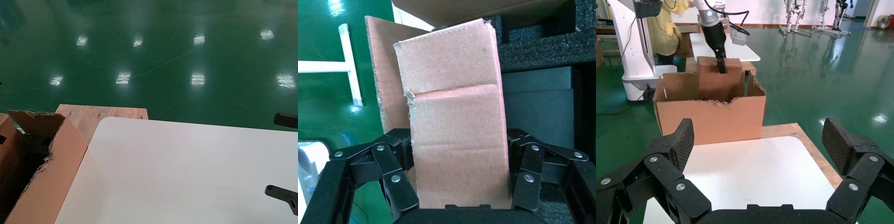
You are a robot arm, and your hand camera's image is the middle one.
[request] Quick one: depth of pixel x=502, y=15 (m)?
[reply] Somewhere near 0.322 m.
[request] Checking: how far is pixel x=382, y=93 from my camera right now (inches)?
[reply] Maybe 9.5 in.
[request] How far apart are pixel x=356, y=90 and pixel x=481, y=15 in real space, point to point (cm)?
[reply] Around 130.8 cm, point to point.
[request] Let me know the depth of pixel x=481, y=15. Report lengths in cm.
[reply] Maybe 31.3 cm.
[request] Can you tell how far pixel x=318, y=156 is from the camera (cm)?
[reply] I'd estimate 158.2 cm.
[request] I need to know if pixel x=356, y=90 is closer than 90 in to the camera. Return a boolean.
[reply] True
